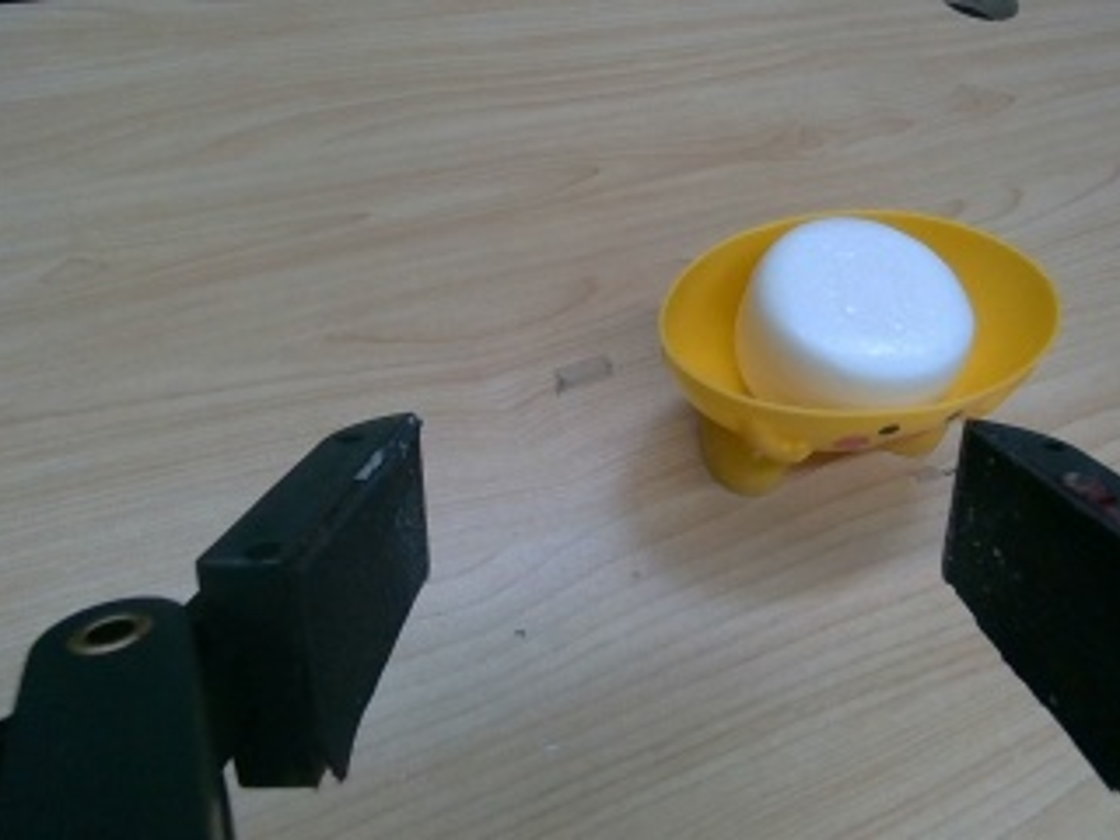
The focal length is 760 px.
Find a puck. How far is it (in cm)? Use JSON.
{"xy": [852, 313], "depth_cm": 20.8}
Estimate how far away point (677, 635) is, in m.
0.219
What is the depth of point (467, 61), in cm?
35.8
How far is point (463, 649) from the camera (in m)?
0.211
